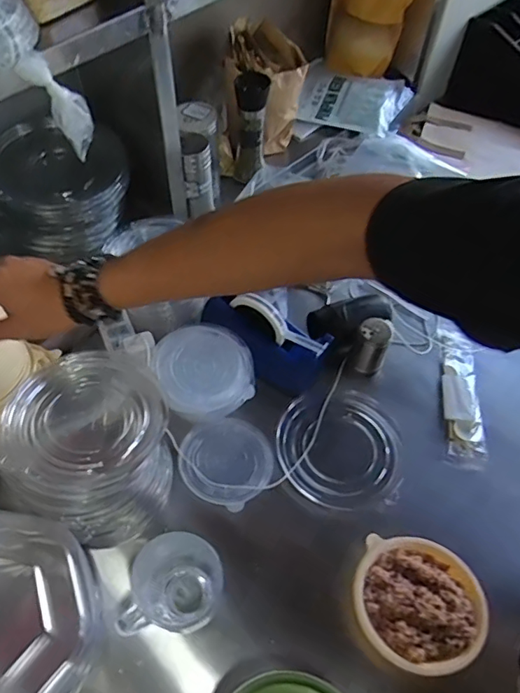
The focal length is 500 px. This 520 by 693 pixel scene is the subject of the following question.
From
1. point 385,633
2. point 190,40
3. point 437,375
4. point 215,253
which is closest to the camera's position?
point 215,253

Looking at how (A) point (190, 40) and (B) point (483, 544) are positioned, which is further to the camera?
(A) point (190, 40)

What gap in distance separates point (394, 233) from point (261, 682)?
1.558ft

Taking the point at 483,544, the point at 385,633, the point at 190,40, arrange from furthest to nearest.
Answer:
1. the point at 190,40
2. the point at 483,544
3. the point at 385,633

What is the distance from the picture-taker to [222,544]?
0.81 meters

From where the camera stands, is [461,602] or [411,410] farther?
[411,410]

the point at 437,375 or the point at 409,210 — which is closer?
the point at 409,210

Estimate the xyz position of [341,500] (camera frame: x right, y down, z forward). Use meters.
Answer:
(0.116, 0.225, 0.740)

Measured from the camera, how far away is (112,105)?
0.80 metres

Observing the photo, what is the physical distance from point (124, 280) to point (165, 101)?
430 mm

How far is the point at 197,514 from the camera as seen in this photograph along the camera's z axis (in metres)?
0.81

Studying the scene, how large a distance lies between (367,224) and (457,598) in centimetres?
49.9

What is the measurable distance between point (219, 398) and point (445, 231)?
1.517 ft

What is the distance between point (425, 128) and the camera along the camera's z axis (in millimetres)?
1237

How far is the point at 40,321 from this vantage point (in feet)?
1.48

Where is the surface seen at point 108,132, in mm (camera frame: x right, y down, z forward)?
(-249, -346, 815)

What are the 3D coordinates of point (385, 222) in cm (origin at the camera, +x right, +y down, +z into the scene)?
(7.9, -7.9, 34.0)

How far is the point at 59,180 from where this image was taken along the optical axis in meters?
0.81

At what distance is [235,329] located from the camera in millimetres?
790

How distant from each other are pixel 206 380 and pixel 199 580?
0.27 m

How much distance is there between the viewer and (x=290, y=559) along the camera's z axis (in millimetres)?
791

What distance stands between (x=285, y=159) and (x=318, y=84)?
18.7 cm

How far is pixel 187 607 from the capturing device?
2.022 feet
